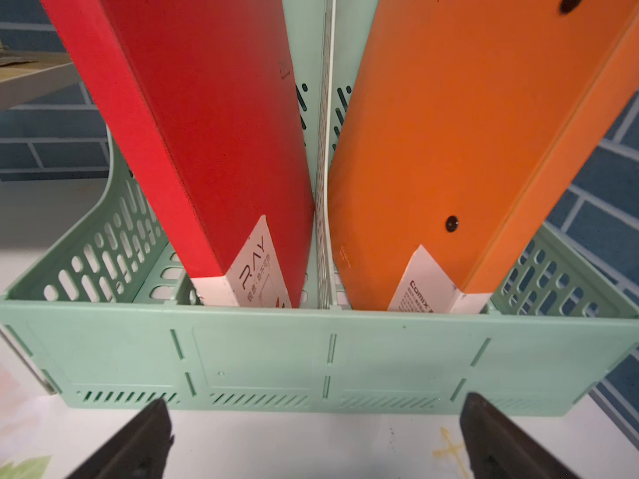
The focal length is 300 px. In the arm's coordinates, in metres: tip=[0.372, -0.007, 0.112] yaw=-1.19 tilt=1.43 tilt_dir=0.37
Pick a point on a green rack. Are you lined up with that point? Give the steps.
Green rack: pixel (292, 348)
Spot straight below the gripper: below the image
Gap right in the image ≈ -0.008 m
Gap up in the image ≈ 0.048 m
Image right, in the arm's axes = (cos(yaw), sin(yaw)) = (cos(-1.19), sin(-1.19)) = (0.372, -0.928)
Image up, in the arm's axes = (-sin(yaw), cos(yaw)) = (0.928, 0.372)
Move = gap right × image right + gap up × image up = -0.008 × (0.372, -0.928) + 0.048 × (0.928, 0.372) = (0.042, 0.025) m
New position = tip + move = (0.372, -0.007) + (0.042, 0.025) = (0.414, 0.018) m
Distance to move = √(0.042² + 0.025²) = 0.049 m
Lined up (within 0.02 m)? 0.049 ≥ 0.02, so no
